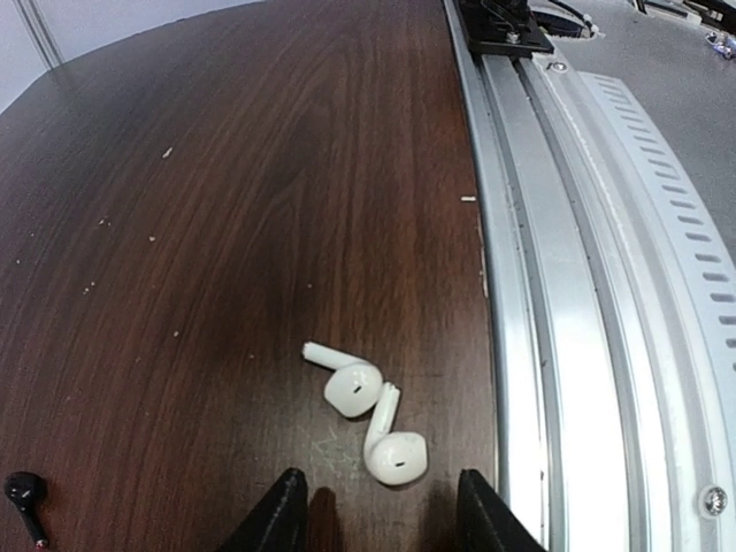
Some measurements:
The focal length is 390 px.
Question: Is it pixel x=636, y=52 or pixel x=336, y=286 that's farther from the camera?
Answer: pixel x=636, y=52

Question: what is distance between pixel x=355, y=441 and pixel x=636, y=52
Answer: roughly 40.0 cm

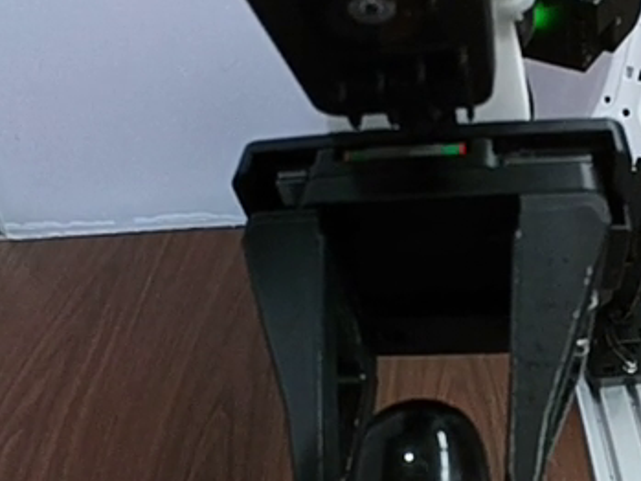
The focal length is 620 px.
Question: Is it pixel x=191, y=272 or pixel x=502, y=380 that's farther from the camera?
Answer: pixel x=191, y=272

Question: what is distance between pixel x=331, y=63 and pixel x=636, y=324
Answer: roughly 45.8 cm

